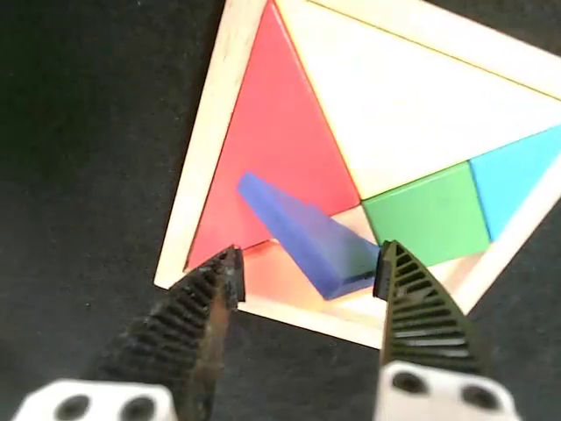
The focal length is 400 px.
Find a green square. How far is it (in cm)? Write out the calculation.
Pixel: (433, 214)
Endpoints: (378, 242), (478, 204)
Size in pixels = √((478 − 378)² + (242 − 204)²) = 107 px
True size ≈ 3.7 cm
Depth = focal length × true size ÷ size in pixels = 400 × 3.7 ÷ 107 = 13.8 cm
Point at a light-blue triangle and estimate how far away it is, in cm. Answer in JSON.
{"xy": [507, 173], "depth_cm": 13.8}
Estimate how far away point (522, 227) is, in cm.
14.9
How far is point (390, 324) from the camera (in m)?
0.094
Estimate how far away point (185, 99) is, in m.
0.129
